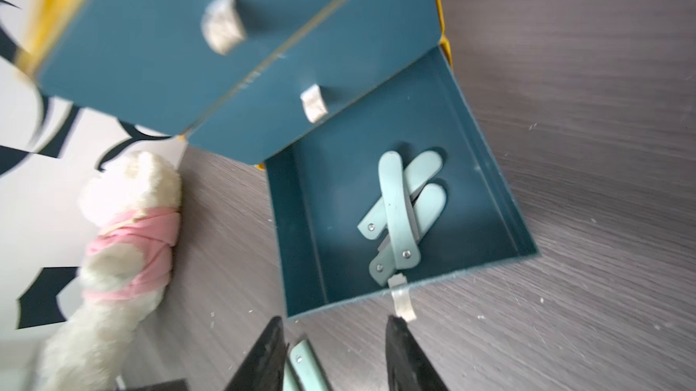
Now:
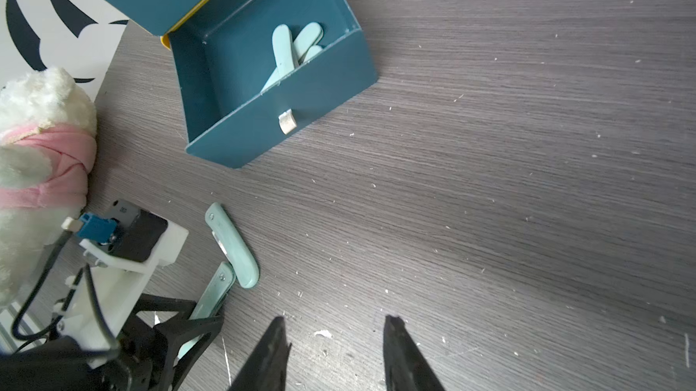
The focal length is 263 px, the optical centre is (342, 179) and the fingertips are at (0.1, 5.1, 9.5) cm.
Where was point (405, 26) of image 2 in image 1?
[567, 182]
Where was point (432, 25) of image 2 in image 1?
[615, 192]
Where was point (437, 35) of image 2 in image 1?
[625, 212]
